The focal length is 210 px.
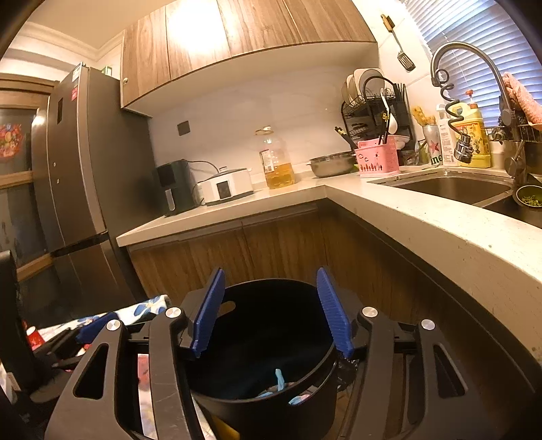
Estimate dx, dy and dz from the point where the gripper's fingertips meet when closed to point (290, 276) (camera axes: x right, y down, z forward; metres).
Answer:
(0.085, 0.187, 0.702)

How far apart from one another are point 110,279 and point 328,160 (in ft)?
4.05

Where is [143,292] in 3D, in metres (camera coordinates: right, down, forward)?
(-0.657, 0.373, 0.905)

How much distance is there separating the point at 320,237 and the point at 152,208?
1020mm

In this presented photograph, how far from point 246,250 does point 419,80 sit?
42.79 inches

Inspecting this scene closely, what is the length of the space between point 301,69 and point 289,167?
712mm

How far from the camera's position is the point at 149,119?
120.8 centimetres

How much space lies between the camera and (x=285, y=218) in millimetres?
778

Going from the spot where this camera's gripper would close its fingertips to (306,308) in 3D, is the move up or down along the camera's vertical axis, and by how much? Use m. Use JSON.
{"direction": "down", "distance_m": 0.100}

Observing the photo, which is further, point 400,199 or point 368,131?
point 368,131

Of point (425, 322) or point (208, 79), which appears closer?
point (425, 322)

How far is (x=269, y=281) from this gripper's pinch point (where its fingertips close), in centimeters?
21.0

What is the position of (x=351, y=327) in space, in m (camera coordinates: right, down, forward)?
(0.033, 0.043, 0.072)

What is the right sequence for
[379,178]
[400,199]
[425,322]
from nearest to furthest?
[425,322] < [400,199] < [379,178]

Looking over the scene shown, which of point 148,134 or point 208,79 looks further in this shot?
point 148,134

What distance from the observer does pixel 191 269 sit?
84.5 centimetres

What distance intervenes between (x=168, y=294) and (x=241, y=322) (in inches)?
28.68

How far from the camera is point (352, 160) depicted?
1.02 metres

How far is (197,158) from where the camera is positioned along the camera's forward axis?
1268 millimetres

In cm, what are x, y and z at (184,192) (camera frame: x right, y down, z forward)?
(-48.3, -16.5, 111.3)

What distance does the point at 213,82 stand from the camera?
3.377 ft

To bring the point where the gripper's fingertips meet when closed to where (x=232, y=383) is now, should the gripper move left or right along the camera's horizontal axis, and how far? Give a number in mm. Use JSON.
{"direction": "left", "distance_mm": 69}

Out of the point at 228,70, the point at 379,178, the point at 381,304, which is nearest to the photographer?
the point at 381,304

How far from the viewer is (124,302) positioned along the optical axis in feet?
2.53

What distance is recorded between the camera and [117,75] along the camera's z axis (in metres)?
0.81

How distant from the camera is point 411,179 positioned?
56.1 centimetres

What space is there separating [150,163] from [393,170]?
1.39m
